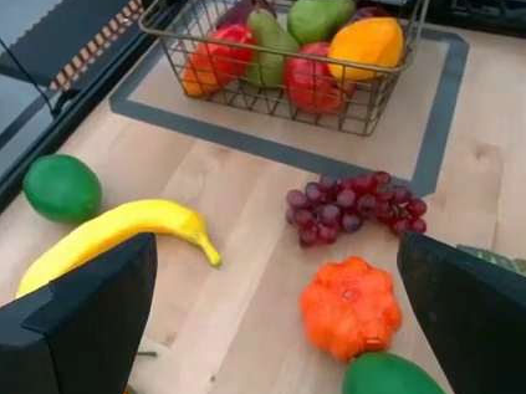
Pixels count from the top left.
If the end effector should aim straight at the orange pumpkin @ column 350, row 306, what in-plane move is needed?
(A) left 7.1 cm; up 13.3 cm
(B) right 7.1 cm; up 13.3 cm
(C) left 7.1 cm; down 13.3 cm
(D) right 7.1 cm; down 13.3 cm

(D) right 7.1 cm; down 13.3 cm

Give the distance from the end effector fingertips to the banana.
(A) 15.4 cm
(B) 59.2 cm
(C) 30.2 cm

(C) 30.2 cm

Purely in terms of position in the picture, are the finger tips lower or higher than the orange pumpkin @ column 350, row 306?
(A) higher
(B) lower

(A) higher

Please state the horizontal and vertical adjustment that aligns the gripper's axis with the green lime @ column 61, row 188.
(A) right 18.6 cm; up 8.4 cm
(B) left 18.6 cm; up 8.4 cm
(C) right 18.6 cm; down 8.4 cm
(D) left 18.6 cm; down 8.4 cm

(D) left 18.6 cm; down 8.4 cm

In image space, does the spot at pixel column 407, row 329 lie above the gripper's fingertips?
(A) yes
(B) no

(B) no

